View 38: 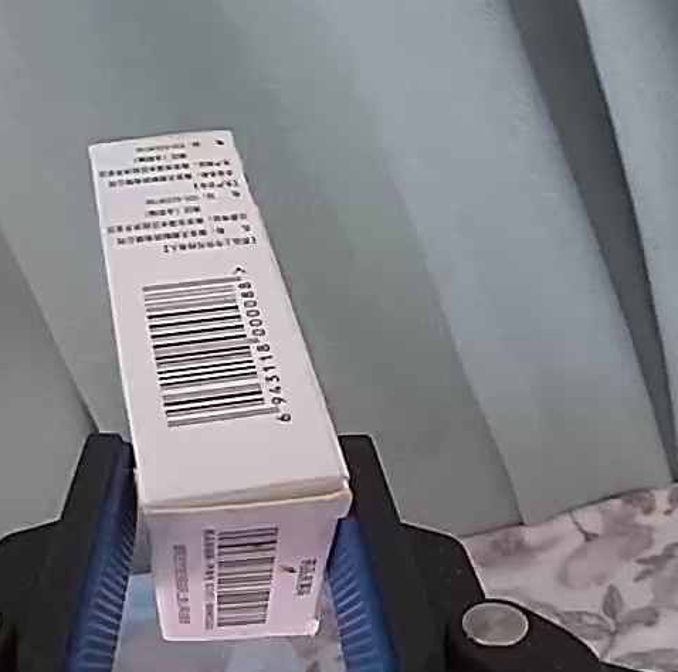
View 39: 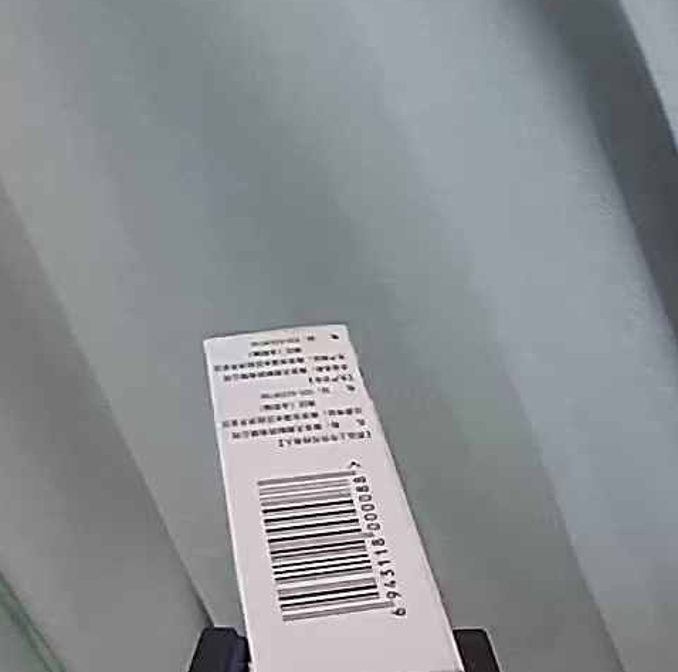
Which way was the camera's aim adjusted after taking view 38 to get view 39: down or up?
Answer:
up
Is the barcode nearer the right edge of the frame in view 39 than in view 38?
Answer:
yes
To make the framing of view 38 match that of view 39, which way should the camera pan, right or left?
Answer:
left
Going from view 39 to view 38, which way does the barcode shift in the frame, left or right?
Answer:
left
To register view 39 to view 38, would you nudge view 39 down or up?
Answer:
up
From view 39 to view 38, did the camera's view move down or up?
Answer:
down
